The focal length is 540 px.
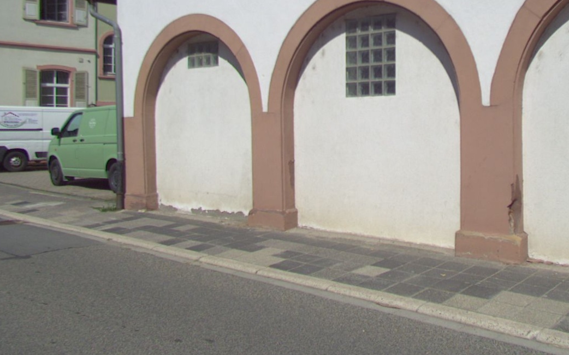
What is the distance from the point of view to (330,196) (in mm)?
7471

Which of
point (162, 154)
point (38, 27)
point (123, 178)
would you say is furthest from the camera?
point (38, 27)

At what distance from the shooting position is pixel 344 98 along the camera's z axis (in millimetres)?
7193

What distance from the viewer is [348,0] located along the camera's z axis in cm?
674

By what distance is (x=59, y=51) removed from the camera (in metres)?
23.0

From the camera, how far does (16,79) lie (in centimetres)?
2230

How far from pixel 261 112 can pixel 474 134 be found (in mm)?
3299

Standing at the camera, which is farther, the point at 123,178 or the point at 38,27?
the point at 38,27

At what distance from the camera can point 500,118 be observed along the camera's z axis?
5.51 meters

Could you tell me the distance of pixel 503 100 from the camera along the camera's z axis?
5.48 metres

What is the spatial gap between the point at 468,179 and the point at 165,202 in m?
5.90

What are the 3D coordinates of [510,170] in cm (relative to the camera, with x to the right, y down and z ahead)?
(237, -6, 549)

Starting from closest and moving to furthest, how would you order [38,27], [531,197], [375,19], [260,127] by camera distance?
[531,197]
[375,19]
[260,127]
[38,27]

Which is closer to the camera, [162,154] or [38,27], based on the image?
[162,154]

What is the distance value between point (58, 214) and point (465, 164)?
7512 mm

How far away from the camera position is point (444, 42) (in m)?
6.12

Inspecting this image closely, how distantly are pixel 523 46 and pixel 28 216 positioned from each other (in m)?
8.94

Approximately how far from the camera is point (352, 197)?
719 cm

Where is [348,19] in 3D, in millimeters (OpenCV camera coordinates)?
(852, -2031, 7022)

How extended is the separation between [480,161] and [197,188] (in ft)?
16.8

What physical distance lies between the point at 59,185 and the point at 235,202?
7.65 m

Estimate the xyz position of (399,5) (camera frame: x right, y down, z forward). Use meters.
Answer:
(1.43, -2.06, 6.46)

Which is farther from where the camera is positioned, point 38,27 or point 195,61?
point 38,27
